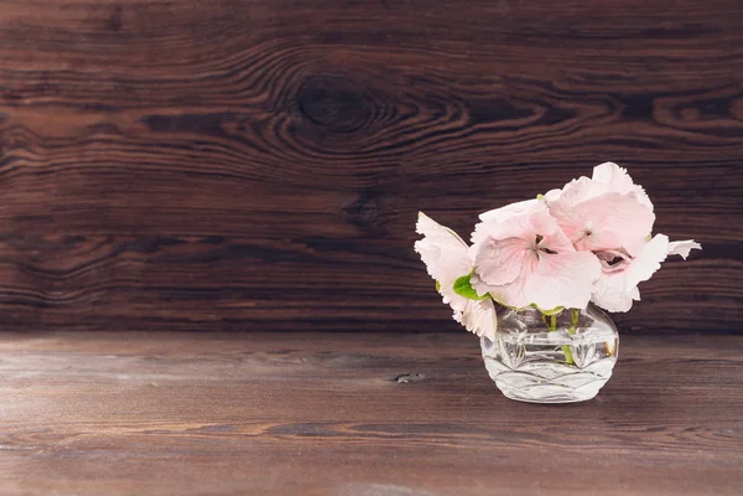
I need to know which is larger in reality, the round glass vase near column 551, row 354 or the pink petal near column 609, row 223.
round glass vase
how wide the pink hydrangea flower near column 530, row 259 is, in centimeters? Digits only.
5.3
